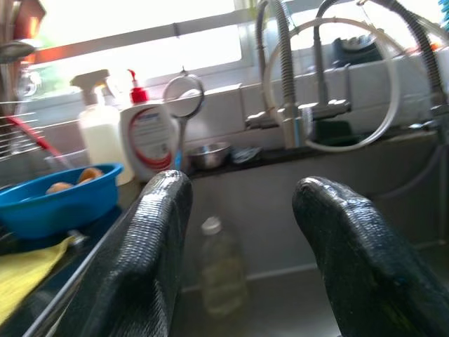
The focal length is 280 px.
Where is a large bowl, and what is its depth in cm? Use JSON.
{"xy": [64, 205], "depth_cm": 31.9}
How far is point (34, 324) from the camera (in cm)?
19.1
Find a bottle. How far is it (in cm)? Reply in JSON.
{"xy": [223, 283], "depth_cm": 48.1}
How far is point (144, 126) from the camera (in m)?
0.476
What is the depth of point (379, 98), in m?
0.539
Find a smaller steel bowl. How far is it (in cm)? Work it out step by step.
Position in the image: (211, 156)
Endpoints: (190, 161), (229, 152)
Size in the image = √((229 - 190)² + (161 - 152)²) = 40 px
Actual size ≈ 7.2 cm
Distance from the camera = focal length × actual size / size in the image = 280 × 7.2 / 40 = 50.4 cm
